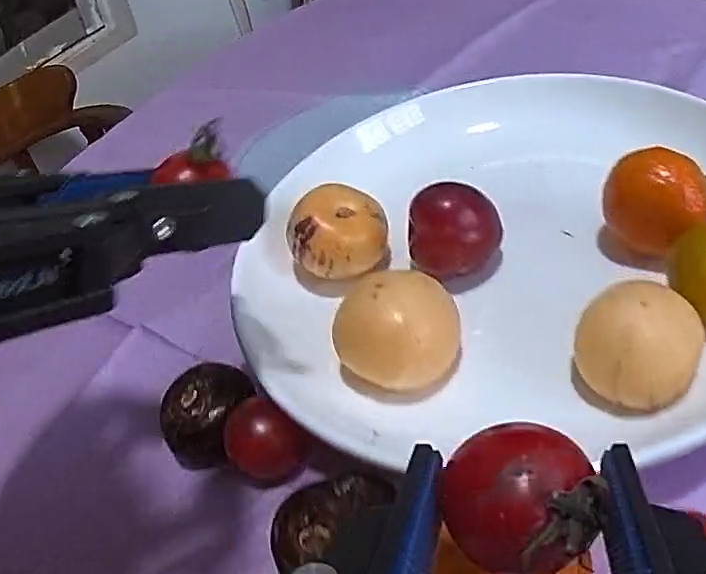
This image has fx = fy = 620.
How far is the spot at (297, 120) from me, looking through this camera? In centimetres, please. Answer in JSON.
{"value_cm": 46.4}
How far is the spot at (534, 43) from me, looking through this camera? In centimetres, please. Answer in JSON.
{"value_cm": 46.7}
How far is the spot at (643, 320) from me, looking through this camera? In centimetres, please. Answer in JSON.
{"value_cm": 18.2}
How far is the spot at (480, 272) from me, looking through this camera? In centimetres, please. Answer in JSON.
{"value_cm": 26.8}
